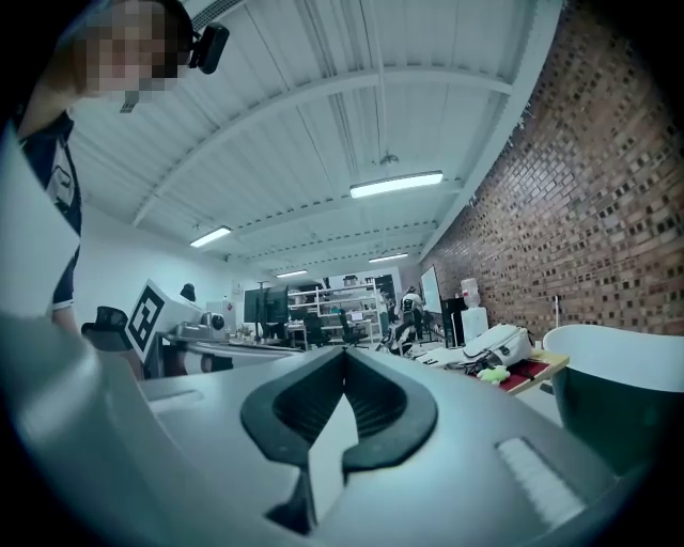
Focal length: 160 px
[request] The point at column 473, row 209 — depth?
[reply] 1.94 m.
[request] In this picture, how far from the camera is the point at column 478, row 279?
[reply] 2.13 m.
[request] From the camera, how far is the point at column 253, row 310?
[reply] 2.90 m.
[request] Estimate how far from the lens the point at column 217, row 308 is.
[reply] 3.05 m.
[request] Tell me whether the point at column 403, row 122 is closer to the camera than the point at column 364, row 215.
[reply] Yes.
